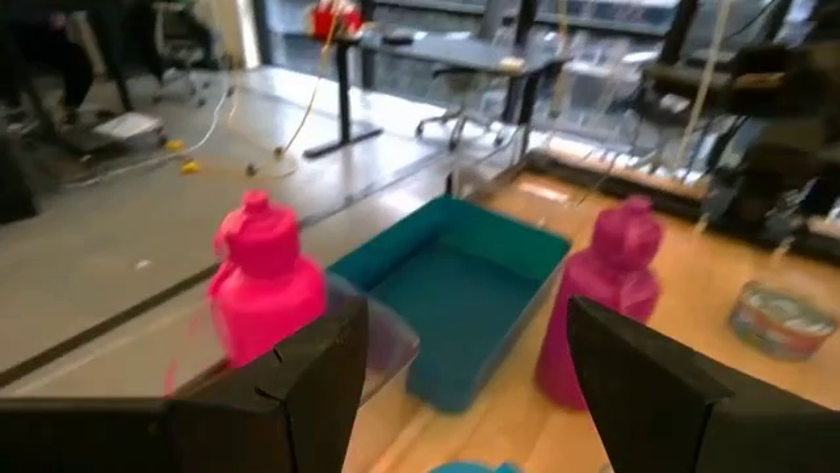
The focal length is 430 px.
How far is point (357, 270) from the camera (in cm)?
45.5
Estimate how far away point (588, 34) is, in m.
2.973
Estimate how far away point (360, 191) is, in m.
2.446
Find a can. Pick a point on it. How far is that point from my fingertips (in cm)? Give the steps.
Where the fingertips would meet: pixel (463, 315), depth ~ 11.0 cm
Can: pixel (781, 319), depth ~ 42.1 cm
Ahead = object depth - fingertip depth = 42.1 - 11.0 = 31.1 cm
Right of the fingertips ~ 34.8 cm
Down from the fingertips ~ 6.0 cm
Distance = sqrt(ahead**2 + right**2 + down**2) = sqrt(31.1**2 + 34.8**2 + 6.0**2) = 47.1 cm
